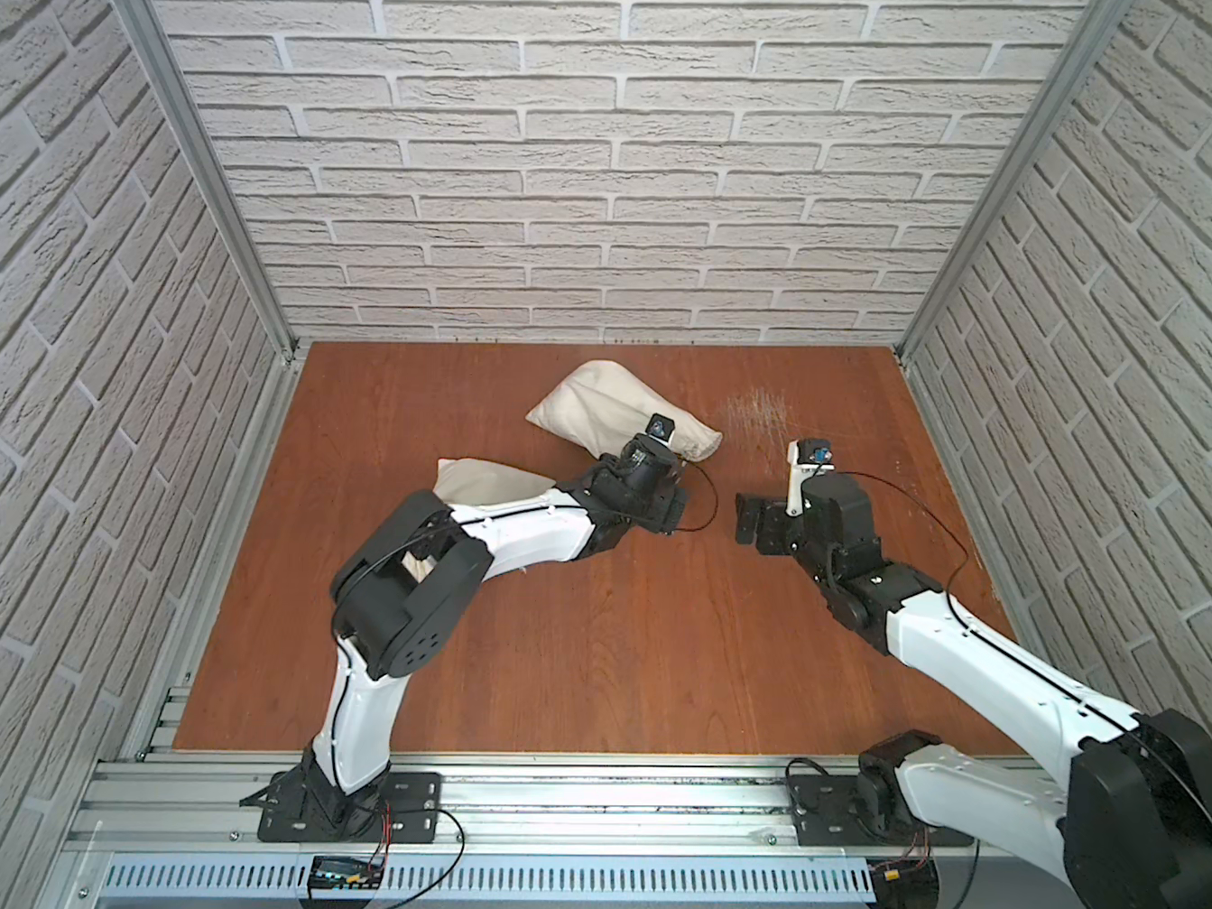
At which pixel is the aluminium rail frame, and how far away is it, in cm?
(662, 839), 76.5 cm
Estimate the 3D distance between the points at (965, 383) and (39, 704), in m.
1.348
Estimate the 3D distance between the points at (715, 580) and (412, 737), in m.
0.455
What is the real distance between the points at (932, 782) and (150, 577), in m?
0.945
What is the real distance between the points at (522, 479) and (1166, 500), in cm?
77.6
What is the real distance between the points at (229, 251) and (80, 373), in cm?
39.6
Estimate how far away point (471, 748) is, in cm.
80.0
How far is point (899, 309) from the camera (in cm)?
120.1
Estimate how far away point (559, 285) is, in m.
1.164
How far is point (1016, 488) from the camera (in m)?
0.975
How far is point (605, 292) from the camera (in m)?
1.179
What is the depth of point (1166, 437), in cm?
72.9
